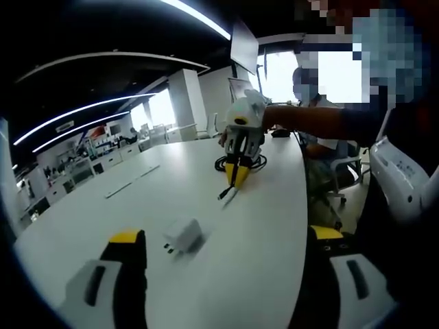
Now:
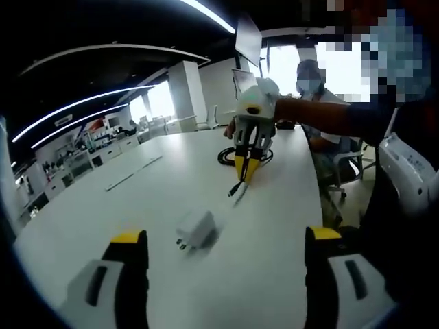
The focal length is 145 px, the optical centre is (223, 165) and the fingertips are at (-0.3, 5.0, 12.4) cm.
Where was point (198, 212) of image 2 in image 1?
[183, 220]
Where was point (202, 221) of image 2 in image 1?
[187, 228]
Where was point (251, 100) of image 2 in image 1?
[238, 112]
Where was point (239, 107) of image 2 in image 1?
[228, 118]
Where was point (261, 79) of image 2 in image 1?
[248, 91]
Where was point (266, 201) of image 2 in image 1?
[255, 207]
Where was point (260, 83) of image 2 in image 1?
[247, 94]
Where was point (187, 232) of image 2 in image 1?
[174, 237]
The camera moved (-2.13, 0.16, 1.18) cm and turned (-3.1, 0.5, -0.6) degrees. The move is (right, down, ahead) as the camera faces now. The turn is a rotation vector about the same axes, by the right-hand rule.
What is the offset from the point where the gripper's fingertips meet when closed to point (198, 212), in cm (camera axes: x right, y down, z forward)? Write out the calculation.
Match in image 1: (183, 220)
Lens distortion: too large to triangulate
Depth: about 18.7 cm
Right of the camera: about -3.4 cm
Down from the camera: about 6.5 cm
From the fingertips = (right, down, depth) - fingertips = (-3.4, 6.5, 18.7) - (-0.3, 5.0, 12.4) = (-3.1, 1.5, 6.3) cm
Would closing now pinch that exact spot? no
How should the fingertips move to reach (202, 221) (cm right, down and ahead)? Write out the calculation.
Match in image 1: (187, 228)
Lens distortion: too large to triangulate
Depth: about 17.6 cm
Right of the camera: about -2.8 cm
Down from the camera: about 7.2 cm
From the fingertips = (right, down, depth) - fingertips = (-2.8, 7.2, 17.6) - (-0.3, 5.0, 12.4) = (-2.5, 2.2, 5.2) cm
Would closing now pinch that exact spot? no
